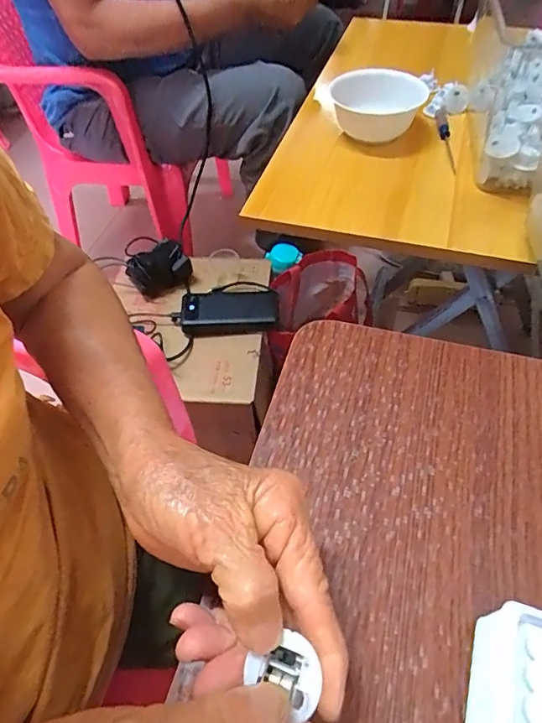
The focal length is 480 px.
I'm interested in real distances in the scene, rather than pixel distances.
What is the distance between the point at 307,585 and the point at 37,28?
95.1 cm

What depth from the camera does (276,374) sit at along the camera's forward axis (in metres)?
0.858

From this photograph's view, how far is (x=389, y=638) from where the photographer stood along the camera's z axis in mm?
238

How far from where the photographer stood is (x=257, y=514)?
20.2 cm

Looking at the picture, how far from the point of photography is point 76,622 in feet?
0.932

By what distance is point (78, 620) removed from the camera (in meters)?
0.285

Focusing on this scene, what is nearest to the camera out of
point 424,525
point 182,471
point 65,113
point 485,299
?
point 182,471

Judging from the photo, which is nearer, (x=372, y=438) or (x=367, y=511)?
(x=367, y=511)

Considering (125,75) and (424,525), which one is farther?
(125,75)

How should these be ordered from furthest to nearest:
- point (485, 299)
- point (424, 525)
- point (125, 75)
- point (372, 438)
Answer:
1. point (125, 75)
2. point (485, 299)
3. point (372, 438)
4. point (424, 525)

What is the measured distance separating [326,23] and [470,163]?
57.4 centimetres

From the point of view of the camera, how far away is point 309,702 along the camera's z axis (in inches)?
7.32

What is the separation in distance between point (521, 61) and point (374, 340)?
50.0 cm

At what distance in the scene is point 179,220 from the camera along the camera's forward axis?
1.005 metres

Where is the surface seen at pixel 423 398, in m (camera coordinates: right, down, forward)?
(0.104, 0.025, 0.326)

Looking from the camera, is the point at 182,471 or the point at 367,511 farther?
the point at 367,511

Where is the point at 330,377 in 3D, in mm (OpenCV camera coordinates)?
(42, 11, 338)

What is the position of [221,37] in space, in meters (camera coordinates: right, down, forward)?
(-0.094, -0.612, 0.902)

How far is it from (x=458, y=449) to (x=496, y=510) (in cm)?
4.2

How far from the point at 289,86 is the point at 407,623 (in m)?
0.697

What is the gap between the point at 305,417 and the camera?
319 mm

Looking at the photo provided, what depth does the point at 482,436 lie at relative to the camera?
30.5cm

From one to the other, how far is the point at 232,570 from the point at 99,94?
88.5cm
